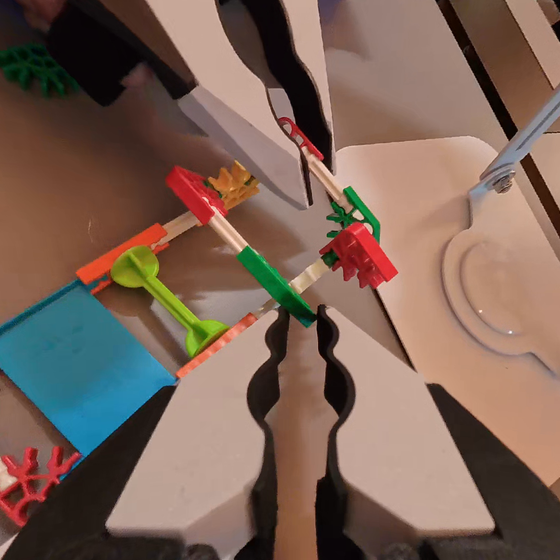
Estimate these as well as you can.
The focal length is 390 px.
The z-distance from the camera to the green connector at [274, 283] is 14.2 cm.
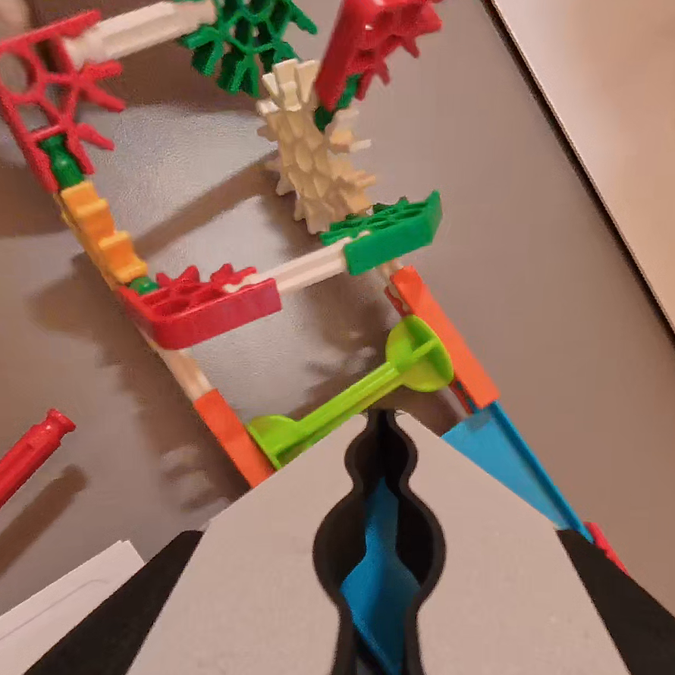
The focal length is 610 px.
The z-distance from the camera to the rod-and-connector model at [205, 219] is 17.0 cm.
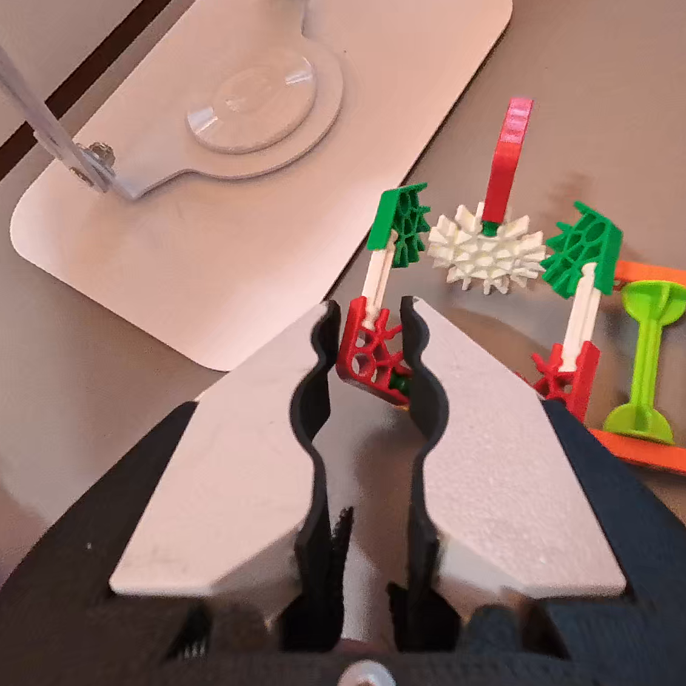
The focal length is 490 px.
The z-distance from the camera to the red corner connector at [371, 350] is 13.1 cm.
